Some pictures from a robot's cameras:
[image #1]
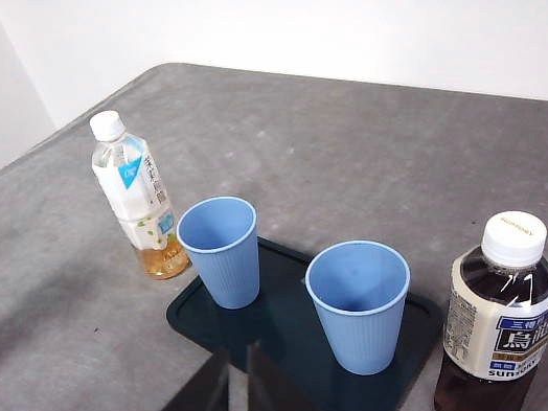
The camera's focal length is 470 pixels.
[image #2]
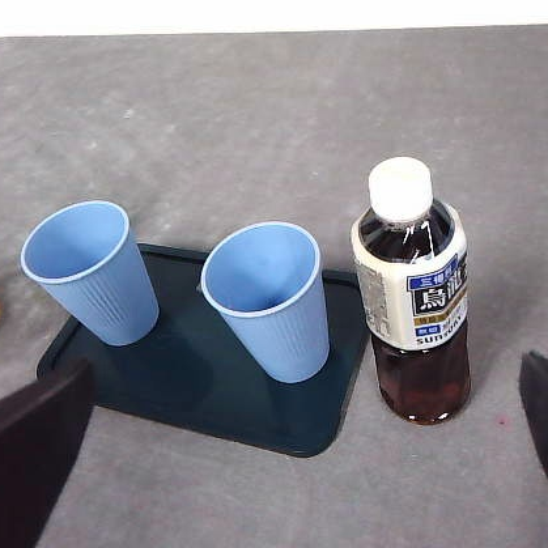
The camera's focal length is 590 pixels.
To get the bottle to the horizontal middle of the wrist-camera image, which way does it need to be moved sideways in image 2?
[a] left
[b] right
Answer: a
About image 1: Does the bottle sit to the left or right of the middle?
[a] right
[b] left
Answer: b
